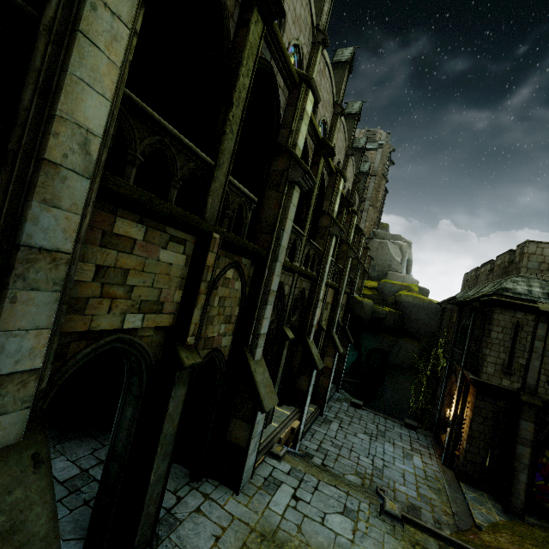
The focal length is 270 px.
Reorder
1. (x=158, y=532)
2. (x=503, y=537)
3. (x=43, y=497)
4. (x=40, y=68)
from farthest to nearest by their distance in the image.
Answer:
1. (x=503, y=537)
2. (x=158, y=532)
3. (x=43, y=497)
4. (x=40, y=68)

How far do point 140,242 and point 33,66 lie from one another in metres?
2.33

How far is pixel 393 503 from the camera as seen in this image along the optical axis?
28.9ft

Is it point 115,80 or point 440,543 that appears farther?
point 440,543

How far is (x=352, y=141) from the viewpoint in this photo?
27.0 m

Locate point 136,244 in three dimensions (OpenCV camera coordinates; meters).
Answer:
(-2.20, -0.49, 4.39)

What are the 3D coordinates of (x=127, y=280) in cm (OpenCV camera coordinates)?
(-234, 9, 437)

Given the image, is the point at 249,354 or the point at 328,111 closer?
the point at 249,354

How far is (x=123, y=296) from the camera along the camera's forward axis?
438 cm

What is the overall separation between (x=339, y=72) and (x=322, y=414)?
2498 cm

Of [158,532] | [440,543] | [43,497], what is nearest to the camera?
[43,497]

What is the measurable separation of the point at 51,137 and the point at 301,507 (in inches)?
382

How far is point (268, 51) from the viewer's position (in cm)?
714

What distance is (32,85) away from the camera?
2666mm

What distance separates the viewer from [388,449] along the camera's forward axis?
634 inches

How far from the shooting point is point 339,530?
23.5ft

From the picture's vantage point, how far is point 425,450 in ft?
56.0

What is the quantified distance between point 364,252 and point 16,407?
3045cm

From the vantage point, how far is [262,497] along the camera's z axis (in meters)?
7.66

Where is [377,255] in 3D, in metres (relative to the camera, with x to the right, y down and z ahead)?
(13.96, -2.63, 37.38)

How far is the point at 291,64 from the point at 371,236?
1375 inches

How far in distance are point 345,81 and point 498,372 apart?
22.2 metres

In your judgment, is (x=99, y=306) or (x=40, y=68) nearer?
(x=40, y=68)
